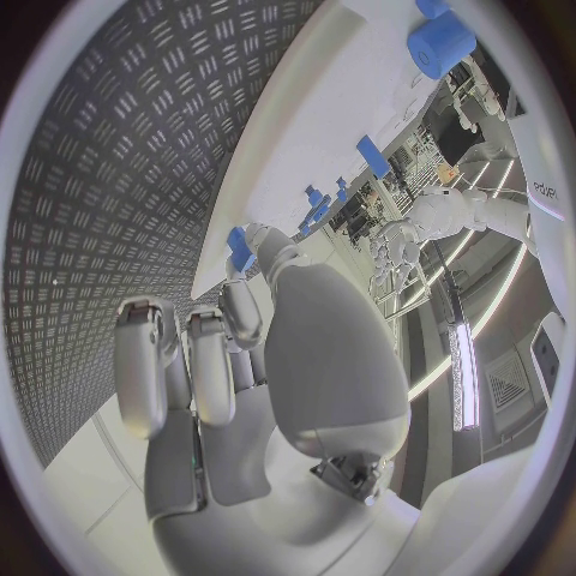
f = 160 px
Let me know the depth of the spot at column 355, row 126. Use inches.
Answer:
3.8 inches
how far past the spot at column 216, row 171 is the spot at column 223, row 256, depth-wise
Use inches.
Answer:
3.1 inches
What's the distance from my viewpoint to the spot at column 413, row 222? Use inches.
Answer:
12.4 inches
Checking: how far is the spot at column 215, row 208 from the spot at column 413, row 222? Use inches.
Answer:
17.3 inches
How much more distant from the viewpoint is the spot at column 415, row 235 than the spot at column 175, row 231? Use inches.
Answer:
9.0 inches
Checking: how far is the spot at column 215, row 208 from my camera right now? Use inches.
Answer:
3.7 inches
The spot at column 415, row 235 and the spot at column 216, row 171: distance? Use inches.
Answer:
17.4 inches
